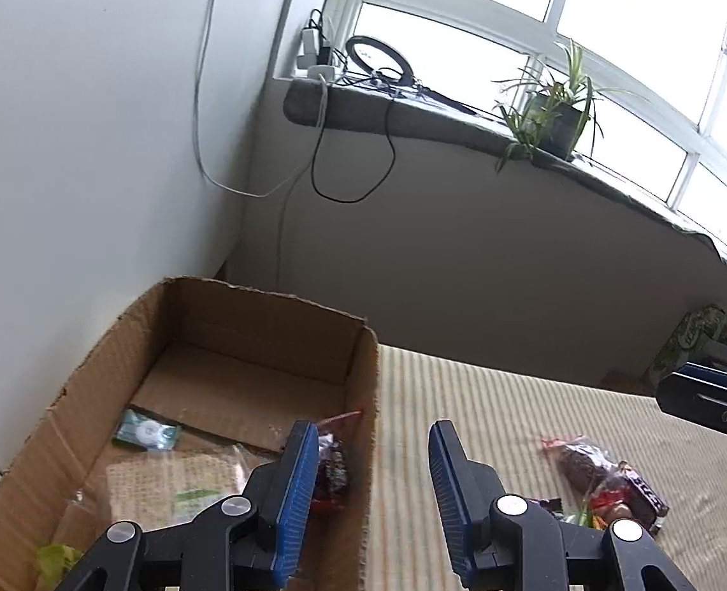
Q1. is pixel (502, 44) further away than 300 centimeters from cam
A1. No.

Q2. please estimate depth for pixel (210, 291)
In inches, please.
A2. About 11.1 inches.

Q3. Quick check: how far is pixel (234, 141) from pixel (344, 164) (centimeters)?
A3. About 19.8 centimeters.

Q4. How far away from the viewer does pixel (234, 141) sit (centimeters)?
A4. About 53.4 centimeters.

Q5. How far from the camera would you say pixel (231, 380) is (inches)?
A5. About 11.0 inches.

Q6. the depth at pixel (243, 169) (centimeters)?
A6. About 62.4 centimeters.

